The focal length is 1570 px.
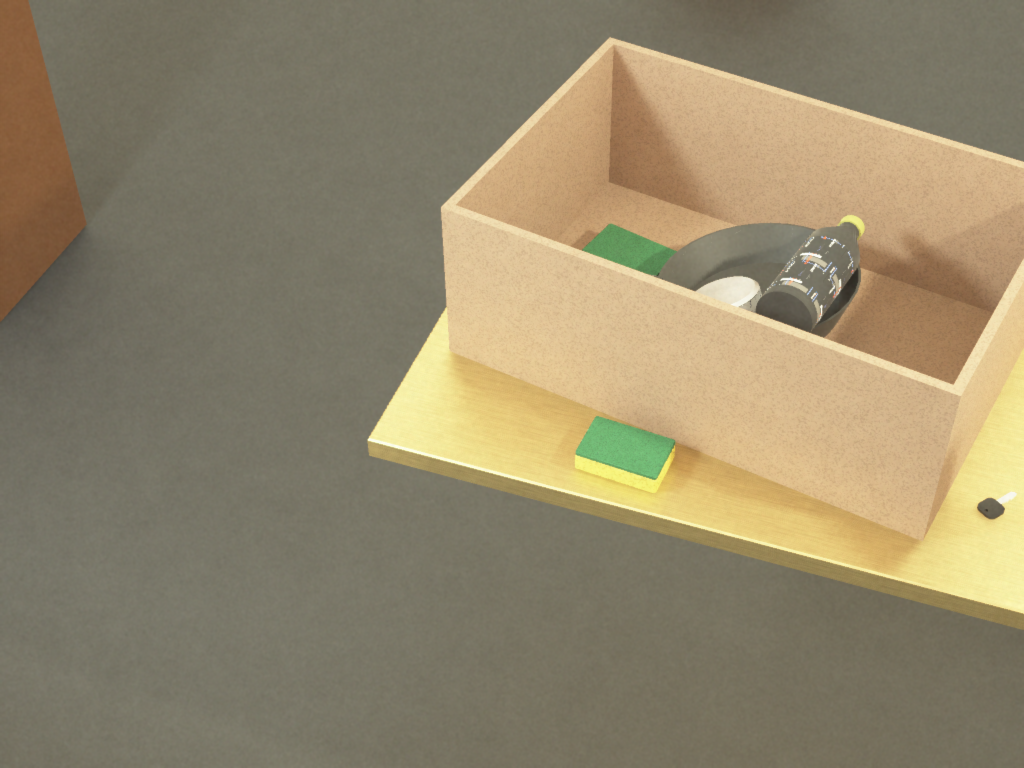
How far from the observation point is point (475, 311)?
1.829m

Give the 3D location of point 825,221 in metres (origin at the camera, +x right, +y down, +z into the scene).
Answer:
(0.396, -0.205, 1.980)

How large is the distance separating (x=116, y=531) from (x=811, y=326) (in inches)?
51.49

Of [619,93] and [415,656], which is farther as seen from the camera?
[415,656]

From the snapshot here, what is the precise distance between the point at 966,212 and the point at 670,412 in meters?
0.443

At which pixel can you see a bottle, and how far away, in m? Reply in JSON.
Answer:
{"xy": [814, 276], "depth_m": 1.732}

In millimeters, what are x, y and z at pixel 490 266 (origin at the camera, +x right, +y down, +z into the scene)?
(-24, -132, 1766)

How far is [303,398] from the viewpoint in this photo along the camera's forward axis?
2.748m

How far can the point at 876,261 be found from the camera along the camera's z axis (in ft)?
6.486

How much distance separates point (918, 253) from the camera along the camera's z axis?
76.19 inches

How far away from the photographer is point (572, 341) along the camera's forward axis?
177.3 centimetres

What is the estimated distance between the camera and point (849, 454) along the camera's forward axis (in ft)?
5.428

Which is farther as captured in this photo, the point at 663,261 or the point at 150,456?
the point at 150,456

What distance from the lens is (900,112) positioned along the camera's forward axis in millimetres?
3337

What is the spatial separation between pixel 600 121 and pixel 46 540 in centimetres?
116.0

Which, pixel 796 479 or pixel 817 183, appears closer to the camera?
pixel 796 479

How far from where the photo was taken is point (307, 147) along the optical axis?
327.8 cm

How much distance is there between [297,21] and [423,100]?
447mm
